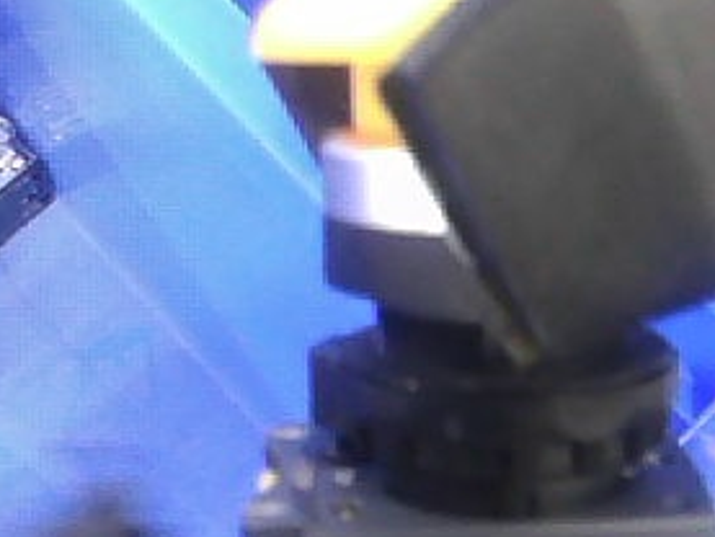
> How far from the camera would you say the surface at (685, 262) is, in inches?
3.0 in from the camera.
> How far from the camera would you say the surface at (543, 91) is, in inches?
2.9 in from the camera.
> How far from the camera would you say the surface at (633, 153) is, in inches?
2.9 in from the camera.
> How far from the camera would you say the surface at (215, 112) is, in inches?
9.5 in from the camera.
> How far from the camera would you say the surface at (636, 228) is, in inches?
3.0 in from the camera.
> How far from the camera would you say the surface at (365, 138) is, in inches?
3.6 in from the camera.
